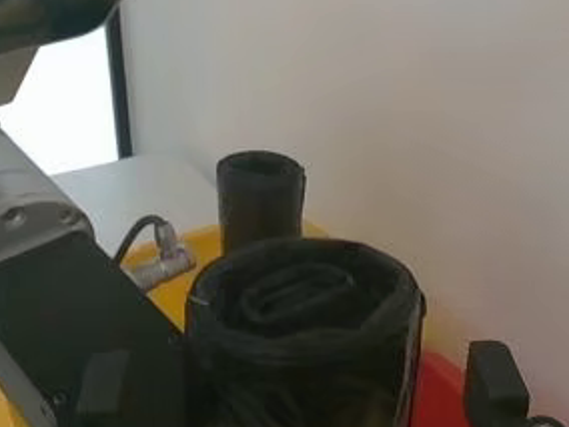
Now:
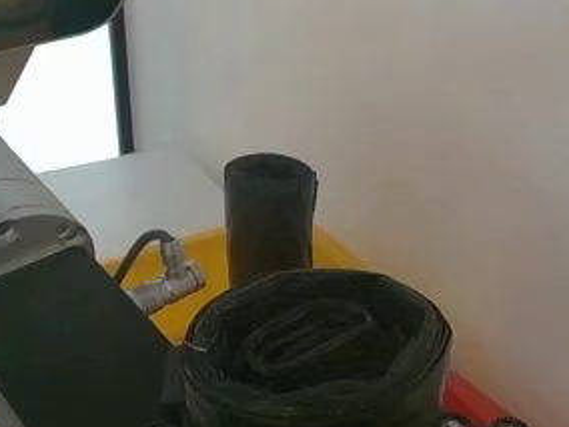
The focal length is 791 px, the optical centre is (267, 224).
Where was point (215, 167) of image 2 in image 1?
[209, 166]
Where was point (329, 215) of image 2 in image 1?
[317, 213]
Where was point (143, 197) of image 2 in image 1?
[141, 197]
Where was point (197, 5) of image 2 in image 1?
[191, 11]
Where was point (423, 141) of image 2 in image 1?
[406, 137]
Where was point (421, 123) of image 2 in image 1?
[404, 120]
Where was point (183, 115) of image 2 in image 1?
[179, 118]
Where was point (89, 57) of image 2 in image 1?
[87, 64]
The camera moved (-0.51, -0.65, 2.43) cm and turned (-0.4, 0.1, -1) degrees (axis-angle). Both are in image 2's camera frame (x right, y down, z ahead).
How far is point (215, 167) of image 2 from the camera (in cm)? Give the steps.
Same point in image 1: (209, 166)
Lens distortion: small
With the camera's turn undone = (209, 166) rotated by (0.4, -0.1, 1) degrees = (209, 159)
Parallax in y = 159 - 167 = -8 px, too small to triangulate
Depth by eye ≈ 76.3 cm
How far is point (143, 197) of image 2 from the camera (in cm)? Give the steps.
Same point in image 1: (141, 197)
Lens distortion: small
With the camera's turn undone = (141, 197) rotated by (0.4, -0.1, 1) degrees = (140, 189)
Parallax in y = 189 - 197 = -8 px, too small to triangulate
Depth by eye ≈ 73.3 cm
